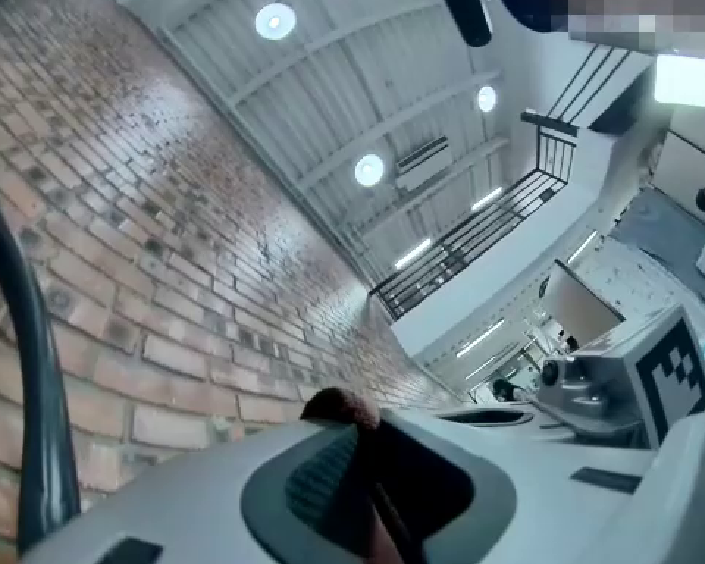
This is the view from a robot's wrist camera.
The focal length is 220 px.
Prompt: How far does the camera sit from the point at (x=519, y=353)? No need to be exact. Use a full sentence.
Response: The distance from the camera to the point at (x=519, y=353) is 18 feet.

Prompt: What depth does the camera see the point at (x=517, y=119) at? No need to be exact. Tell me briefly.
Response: The depth at the point at (x=517, y=119) is 13 feet.

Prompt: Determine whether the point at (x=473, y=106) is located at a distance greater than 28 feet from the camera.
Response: no

